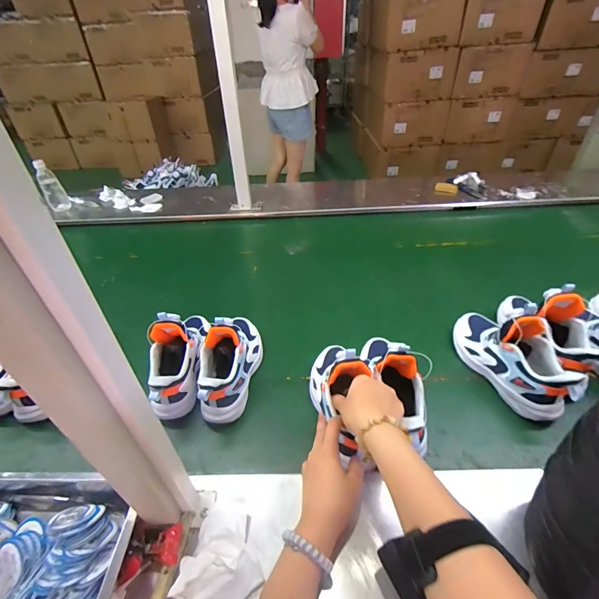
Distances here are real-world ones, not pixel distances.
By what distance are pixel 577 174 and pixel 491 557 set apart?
185.7cm

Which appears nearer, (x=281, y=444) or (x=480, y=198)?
(x=281, y=444)

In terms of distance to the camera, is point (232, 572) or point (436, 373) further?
point (436, 373)

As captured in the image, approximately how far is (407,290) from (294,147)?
5.220 feet

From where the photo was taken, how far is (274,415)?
0.546 m

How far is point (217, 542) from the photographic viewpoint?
395 millimetres

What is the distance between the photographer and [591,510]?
1.044 ft

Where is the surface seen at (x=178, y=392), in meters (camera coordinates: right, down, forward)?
(-0.196, 0.148, 0.537)

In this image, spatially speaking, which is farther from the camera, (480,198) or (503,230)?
(480,198)

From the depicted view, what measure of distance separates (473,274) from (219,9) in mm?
887

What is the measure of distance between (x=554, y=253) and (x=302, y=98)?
1.533 m

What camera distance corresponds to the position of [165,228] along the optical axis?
1072 mm

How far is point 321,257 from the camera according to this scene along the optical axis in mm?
945

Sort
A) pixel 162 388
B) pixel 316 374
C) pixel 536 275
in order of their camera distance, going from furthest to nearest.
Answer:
pixel 536 275
pixel 316 374
pixel 162 388

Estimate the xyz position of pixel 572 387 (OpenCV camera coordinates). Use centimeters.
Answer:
(38.7, 12.4, 49.1)

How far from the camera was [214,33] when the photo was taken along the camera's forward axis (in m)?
0.784

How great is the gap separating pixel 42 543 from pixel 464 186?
4.274 ft

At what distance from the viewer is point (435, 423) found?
53.8 cm

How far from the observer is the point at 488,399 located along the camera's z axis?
1.908ft

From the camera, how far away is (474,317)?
2.130 feet

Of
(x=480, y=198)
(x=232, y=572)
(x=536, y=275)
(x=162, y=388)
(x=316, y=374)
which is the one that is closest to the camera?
(x=232, y=572)

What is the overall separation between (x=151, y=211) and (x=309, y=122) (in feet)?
4.215

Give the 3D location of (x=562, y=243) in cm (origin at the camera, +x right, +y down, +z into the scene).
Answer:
(68.5, -14.7, 89.1)
